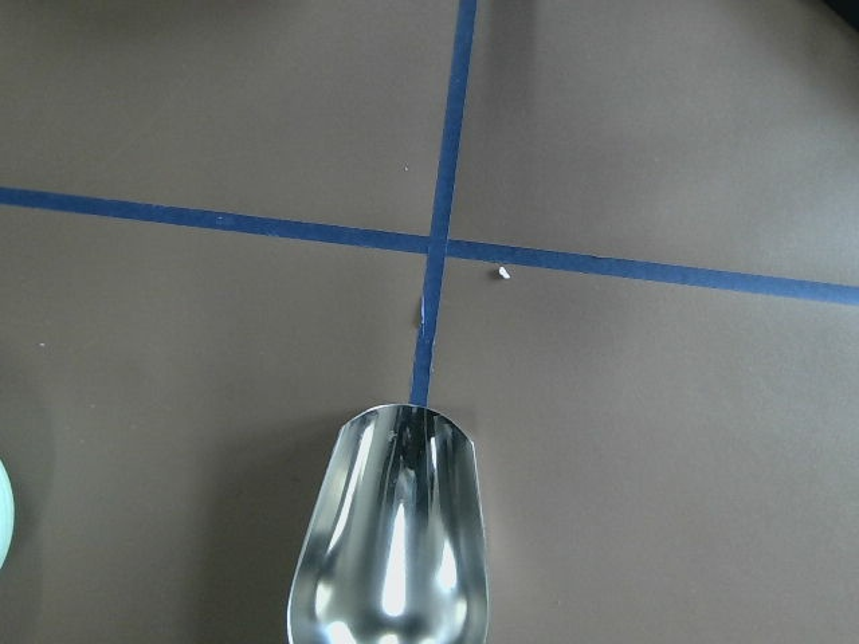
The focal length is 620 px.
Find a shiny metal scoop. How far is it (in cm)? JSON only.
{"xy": [392, 562], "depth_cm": 31.9}
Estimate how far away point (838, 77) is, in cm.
34.9
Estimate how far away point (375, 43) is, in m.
0.35
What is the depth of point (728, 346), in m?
0.34
